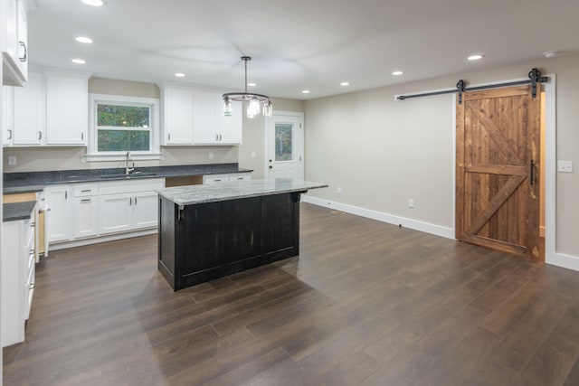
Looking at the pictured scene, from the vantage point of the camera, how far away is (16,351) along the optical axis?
7.48 ft

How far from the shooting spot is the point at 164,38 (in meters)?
3.29

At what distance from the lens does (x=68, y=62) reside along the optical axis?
4.24 metres

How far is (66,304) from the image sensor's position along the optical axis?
9.68ft

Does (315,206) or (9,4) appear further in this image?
(315,206)

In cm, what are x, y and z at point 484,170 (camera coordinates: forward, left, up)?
(461, -264, 31)

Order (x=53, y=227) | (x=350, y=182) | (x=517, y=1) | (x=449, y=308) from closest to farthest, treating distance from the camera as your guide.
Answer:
1. (x=517, y=1)
2. (x=449, y=308)
3. (x=53, y=227)
4. (x=350, y=182)

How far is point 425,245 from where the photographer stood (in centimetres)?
470

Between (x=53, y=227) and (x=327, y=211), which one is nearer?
(x=53, y=227)

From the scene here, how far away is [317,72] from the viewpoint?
4738mm

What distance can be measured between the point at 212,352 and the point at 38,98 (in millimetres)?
4136

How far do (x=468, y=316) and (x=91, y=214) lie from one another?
15.1ft

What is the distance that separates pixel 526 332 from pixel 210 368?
7.61ft

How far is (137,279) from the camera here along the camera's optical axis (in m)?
3.48

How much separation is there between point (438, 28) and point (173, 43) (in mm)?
2535

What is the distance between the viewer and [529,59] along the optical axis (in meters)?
3.94

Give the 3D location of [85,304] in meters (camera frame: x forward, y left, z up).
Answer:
(2.96, 1.77, -0.97)

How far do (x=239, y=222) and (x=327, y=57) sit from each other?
7.05ft

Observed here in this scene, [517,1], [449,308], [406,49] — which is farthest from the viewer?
[406,49]

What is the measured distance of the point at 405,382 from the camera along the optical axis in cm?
202

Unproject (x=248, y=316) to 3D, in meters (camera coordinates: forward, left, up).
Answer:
(2.77, 0.33, -1.01)

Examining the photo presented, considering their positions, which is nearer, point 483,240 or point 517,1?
point 517,1

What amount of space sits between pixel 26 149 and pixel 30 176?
0.37 meters
